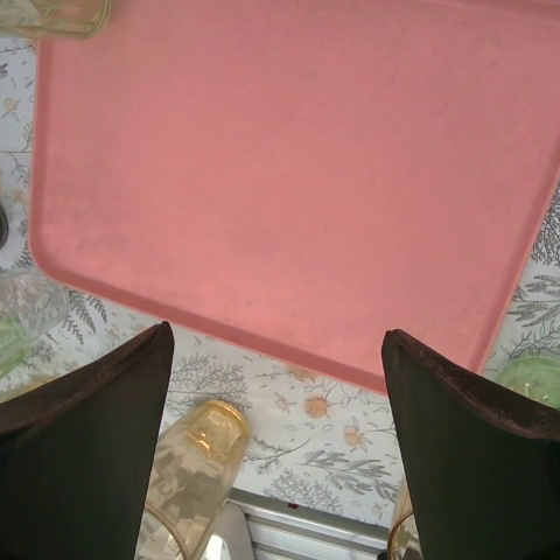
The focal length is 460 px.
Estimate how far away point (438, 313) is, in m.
0.324
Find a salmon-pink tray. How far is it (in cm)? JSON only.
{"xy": [294, 180], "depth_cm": 32.9}
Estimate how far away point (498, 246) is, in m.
0.303
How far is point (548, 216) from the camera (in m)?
0.293
